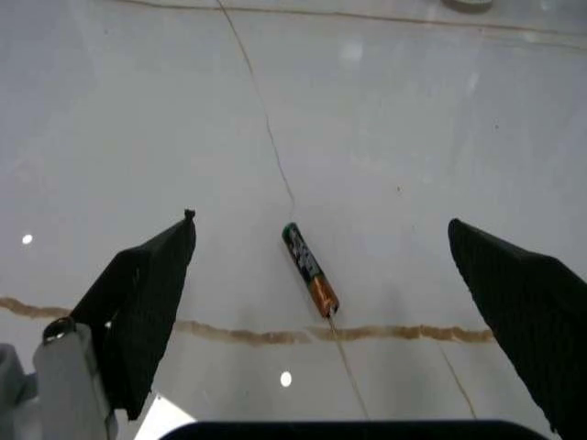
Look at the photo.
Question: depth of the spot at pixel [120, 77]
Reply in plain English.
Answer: The z-distance from the camera to the spot at pixel [120, 77] is 10.6 in.

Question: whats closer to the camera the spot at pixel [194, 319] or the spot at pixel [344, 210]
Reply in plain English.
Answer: Of the spot at pixel [344, 210] and the spot at pixel [194, 319], the one nearer the lens is the spot at pixel [194, 319].

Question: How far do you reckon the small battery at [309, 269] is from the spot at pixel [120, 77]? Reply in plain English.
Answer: The straight-line distance between the small battery at [309, 269] and the spot at pixel [120, 77] is 9.2 in.

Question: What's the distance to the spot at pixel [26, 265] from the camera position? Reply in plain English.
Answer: The camera depth at the spot at pixel [26, 265] is 6.7 in.

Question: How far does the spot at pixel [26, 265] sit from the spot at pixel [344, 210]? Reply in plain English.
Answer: Measured in 3D, the distance from the spot at pixel [344, 210] to the spot at pixel [26, 265] is 7.4 in.

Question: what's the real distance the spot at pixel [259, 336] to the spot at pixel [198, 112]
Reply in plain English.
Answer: The vector from the spot at pixel [259, 336] to the spot at pixel [198, 112] has a length of 6.1 in.

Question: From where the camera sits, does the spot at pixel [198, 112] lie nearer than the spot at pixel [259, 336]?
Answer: No

